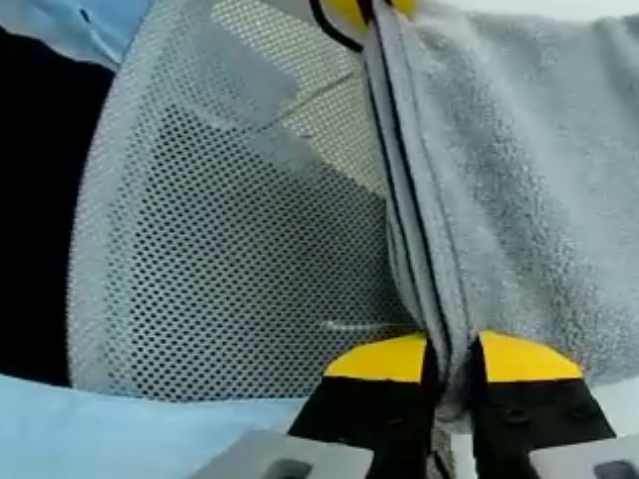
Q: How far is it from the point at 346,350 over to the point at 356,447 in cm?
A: 17.6 cm
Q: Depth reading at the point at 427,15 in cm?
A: 16.3 cm
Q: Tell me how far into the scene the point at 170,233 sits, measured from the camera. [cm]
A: 21.5 cm
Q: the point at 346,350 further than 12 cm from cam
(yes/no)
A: yes
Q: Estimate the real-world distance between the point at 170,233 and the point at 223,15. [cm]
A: 13.1 cm
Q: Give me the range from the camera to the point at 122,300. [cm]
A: 19.5 cm
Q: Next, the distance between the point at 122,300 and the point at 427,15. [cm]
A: 19.6 cm
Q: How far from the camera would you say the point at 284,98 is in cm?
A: 26.2 cm
